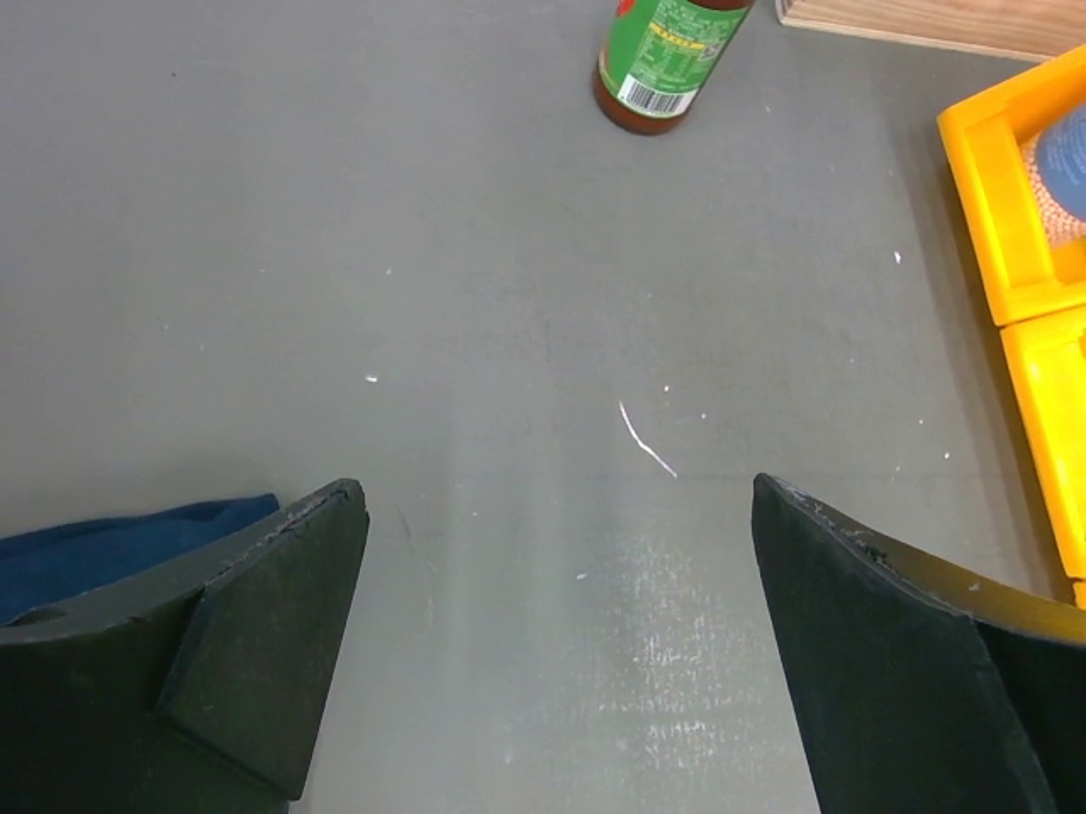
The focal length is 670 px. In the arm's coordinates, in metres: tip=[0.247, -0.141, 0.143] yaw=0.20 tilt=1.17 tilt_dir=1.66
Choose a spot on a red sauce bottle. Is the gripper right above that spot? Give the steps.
Red sauce bottle: at (662, 51)
Spot straight below the gripper: (486, 544)
Error right in the picture ≈ 0.064 m
Error up in the picture ≈ 0.206 m
Picture right, in the arm's axes = (cos(yaw), sin(yaw)) = (cos(0.20), sin(0.20)) = (0.980, 0.199)
Picture up, in the arm's axes = (-sin(yaw), cos(yaw)) = (-0.199, 0.980)
Move = error right · picture right + error up · picture up = 0.064 · (0.980, 0.199) + 0.206 · (-0.199, 0.980) = (0.022, 0.215) m
New position = tip + move = (0.247, -0.141) + (0.022, 0.215) = (0.269, 0.074) m
Distance to move = √(0.022² + 0.215²) = 0.216 m
Lined up (within 0.02 m)? 0.216 ≥ 0.02, so no
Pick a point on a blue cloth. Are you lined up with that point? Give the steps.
Blue cloth: at (58, 563)
Spot straight below the gripper: (486, 544)
Error right in the picture ≈ -0.144 m
Error up in the picture ≈ -0.011 m
Picture right, in the arm's axes = (cos(yaw), sin(yaw)) = (cos(0.20), sin(0.20)) = (0.980, 0.199)
Picture up, in the arm's axes = (-sin(yaw), cos(yaw)) = (-0.199, 0.980)
Move = error right · picture right + error up · picture up = -0.144 · (0.980, 0.199) + (-0.011) · (-0.199, 0.980) = (-0.139, -0.039) m
New position = tip + move = (0.247, -0.141) + (-0.139, -0.039) = (0.108, -0.180) m
Distance to move = √((-0.139)² + (-0.039)²) = 0.144 m
Lined up (within 0.02 m)? 0.144 ≥ 0.02, so no
